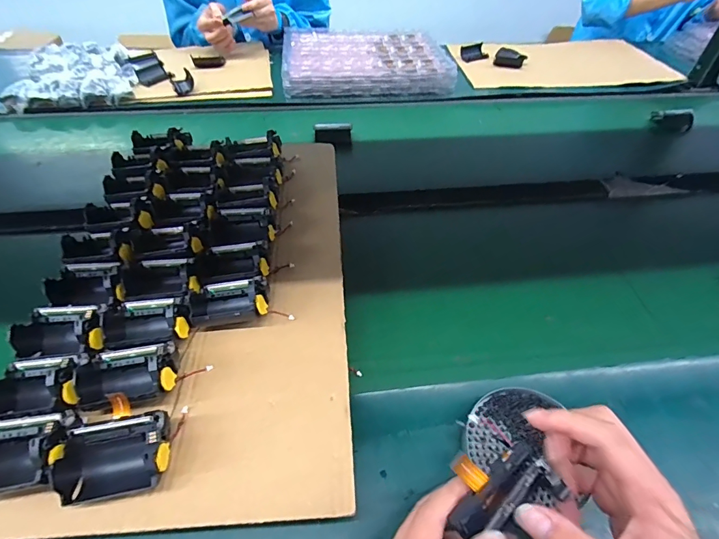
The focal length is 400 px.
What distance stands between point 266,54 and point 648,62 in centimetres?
94.6

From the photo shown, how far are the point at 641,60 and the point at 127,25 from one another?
174.0cm

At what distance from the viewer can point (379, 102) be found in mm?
870

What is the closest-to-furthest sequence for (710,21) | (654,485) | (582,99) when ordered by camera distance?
1. (654,485)
2. (582,99)
3. (710,21)

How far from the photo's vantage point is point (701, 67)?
0.93m

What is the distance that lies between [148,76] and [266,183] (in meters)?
0.58

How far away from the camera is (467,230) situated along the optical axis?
678 mm

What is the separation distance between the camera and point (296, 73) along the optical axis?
82.1 centimetres

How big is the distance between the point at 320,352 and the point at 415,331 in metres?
0.13

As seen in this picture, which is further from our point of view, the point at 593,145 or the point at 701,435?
the point at 593,145

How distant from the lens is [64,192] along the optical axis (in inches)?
27.53

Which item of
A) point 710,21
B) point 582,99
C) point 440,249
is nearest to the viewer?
point 440,249

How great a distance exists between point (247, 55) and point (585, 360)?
1.00 meters

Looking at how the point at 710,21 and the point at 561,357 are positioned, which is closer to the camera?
the point at 561,357

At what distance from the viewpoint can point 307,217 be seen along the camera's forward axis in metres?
0.52

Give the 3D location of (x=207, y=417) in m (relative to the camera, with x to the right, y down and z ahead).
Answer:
(-0.132, 0.128, 0.345)

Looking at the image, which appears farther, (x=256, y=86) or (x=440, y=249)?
(x=256, y=86)

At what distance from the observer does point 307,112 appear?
829mm

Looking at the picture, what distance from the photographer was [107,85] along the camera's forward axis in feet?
2.55

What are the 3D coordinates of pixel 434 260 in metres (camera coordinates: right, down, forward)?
(0.123, -0.015, 0.657)

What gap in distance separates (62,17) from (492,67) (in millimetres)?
1498

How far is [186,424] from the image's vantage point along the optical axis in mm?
338

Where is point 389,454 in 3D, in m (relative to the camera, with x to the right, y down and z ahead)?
(0.028, 0.173, 0.372)
